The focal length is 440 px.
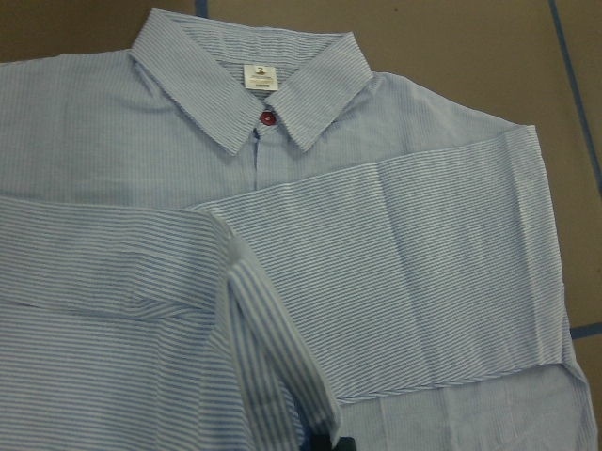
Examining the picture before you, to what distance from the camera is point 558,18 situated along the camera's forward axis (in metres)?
0.498

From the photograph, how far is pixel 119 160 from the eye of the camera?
0.298 metres

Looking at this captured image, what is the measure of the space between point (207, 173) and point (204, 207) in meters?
0.026

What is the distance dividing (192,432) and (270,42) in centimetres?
29.7

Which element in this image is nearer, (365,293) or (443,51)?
(365,293)

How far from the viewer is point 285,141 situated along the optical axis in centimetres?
34.3

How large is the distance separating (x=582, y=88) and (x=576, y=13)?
0.104 m

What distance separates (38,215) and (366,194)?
9.13 inches

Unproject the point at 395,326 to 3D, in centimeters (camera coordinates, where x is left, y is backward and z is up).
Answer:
(-7.1, -33.2, -7.5)

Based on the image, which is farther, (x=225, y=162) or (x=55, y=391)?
(x=225, y=162)

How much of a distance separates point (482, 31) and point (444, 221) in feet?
0.723

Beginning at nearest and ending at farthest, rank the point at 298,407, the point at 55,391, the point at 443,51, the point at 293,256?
the point at 298,407
the point at 55,391
the point at 293,256
the point at 443,51

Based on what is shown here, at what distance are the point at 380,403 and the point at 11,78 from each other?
0.335m

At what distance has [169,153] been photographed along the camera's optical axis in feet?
1.018

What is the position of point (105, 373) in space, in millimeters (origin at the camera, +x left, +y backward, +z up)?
(116, -260, -87)

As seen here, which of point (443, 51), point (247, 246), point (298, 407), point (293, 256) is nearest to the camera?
point (298, 407)

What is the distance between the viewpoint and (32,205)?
272mm

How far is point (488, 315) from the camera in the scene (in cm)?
36.5

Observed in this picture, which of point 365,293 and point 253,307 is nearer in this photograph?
point 253,307

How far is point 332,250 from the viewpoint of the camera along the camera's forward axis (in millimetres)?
333

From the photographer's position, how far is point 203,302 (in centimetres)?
28.5

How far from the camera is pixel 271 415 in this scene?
17.5 centimetres

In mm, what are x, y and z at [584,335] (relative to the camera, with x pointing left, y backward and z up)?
(-259, -399, -99)
